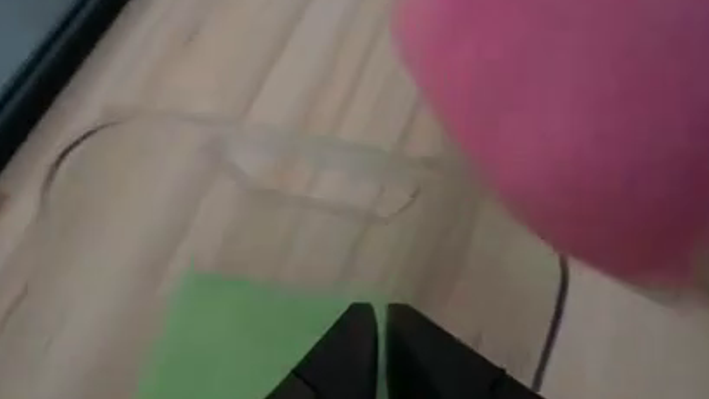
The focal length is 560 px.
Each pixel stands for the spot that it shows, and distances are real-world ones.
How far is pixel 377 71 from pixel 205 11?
0.14 metres

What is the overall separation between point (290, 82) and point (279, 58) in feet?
0.07

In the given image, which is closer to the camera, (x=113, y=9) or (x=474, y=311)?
(x=474, y=311)

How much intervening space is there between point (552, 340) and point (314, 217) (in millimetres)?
127

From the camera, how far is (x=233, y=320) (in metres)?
0.26

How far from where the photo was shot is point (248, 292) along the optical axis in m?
0.27

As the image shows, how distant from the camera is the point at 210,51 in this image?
0.36m

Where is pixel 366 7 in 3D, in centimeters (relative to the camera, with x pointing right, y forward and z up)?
(0.7, 37.0, 12.3)

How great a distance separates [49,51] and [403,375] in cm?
36.7

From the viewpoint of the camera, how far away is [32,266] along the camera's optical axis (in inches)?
11.43

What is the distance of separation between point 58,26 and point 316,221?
0.23m

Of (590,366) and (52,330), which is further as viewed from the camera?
(52,330)

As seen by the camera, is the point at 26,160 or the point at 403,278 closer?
the point at 403,278

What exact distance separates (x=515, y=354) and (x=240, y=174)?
0.17 metres

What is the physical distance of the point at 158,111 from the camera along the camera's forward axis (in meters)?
0.34

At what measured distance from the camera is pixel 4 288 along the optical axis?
0.934 ft

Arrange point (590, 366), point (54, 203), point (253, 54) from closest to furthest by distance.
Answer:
1. point (590, 366)
2. point (54, 203)
3. point (253, 54)

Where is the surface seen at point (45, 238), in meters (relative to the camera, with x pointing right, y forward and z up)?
(-0.169, 0.299, -0.021)

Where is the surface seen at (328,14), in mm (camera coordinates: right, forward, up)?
(-17, 370, 119)

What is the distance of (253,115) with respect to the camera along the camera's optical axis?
33.1cm

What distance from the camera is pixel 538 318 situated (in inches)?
9.72

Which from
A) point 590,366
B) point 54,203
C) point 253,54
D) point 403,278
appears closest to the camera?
point 590,366

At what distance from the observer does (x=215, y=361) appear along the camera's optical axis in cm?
25.1
